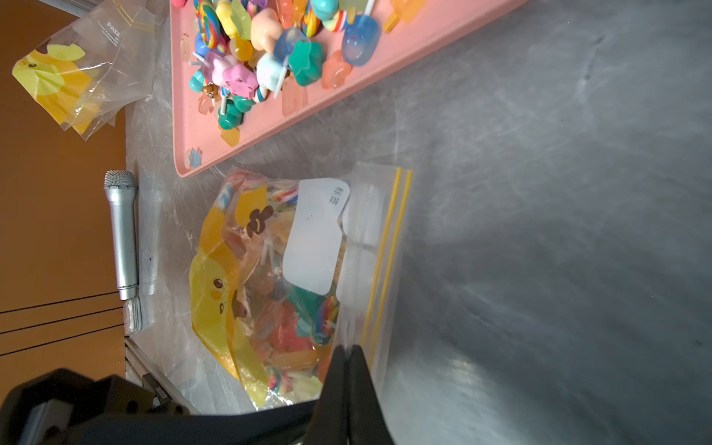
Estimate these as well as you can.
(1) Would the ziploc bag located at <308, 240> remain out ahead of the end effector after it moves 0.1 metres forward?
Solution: no
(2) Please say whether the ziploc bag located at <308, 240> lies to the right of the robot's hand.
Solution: no
